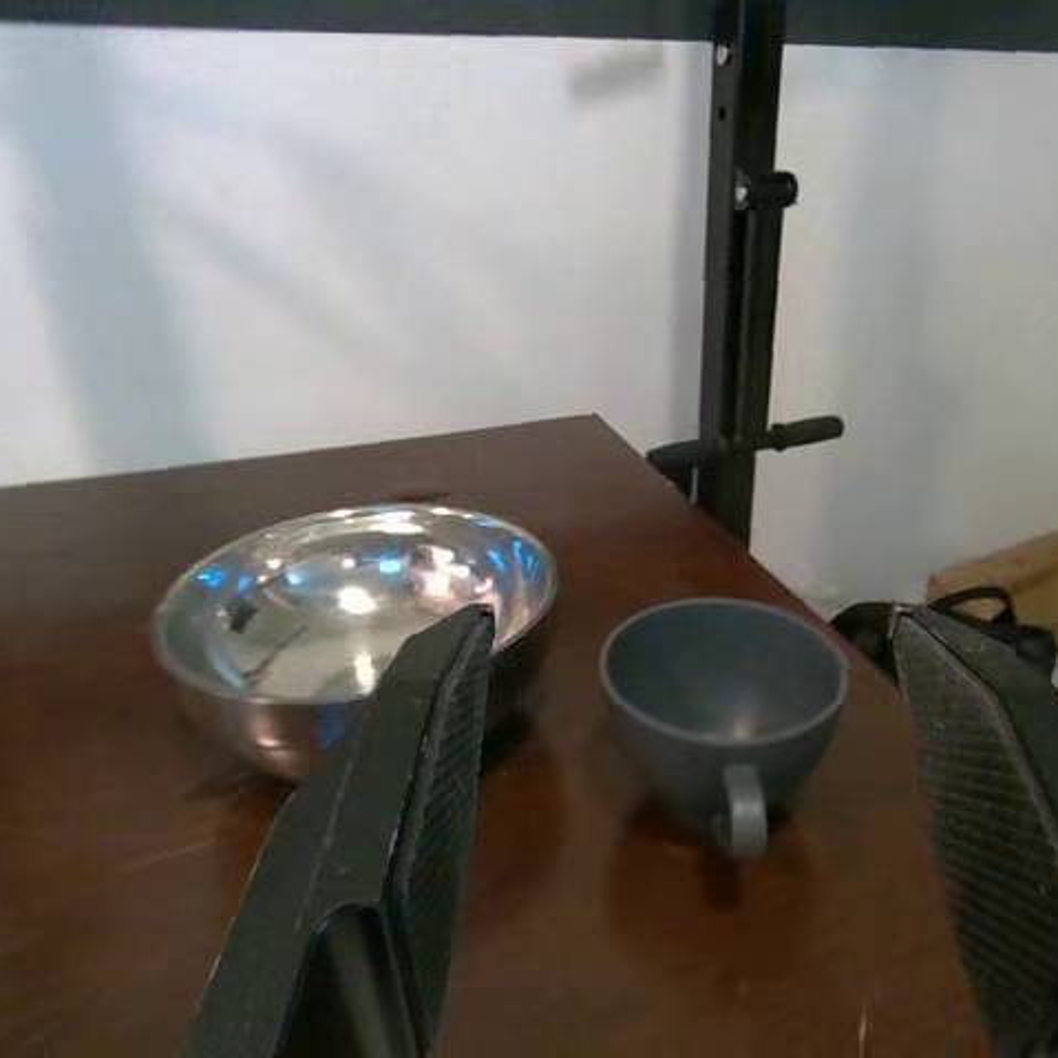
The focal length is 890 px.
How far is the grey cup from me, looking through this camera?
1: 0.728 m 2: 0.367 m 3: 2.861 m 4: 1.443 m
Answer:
2
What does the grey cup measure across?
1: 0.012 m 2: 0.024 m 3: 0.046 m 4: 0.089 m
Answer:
4
